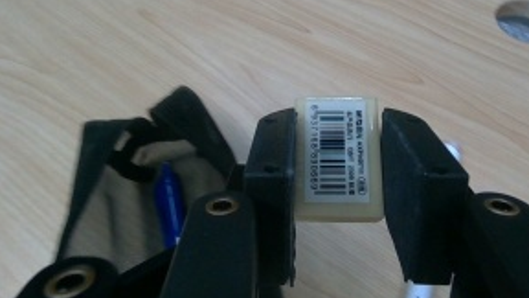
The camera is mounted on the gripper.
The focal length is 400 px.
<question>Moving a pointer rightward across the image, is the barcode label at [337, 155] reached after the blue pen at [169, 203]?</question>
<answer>Yes</answer>
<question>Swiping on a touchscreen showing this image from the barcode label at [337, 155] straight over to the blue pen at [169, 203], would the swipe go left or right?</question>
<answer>Left</answer>
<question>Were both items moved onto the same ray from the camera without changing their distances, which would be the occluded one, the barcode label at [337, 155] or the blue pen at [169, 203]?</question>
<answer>The blue pen</answer>
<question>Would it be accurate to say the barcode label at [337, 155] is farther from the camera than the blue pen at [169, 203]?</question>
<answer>No</answer>
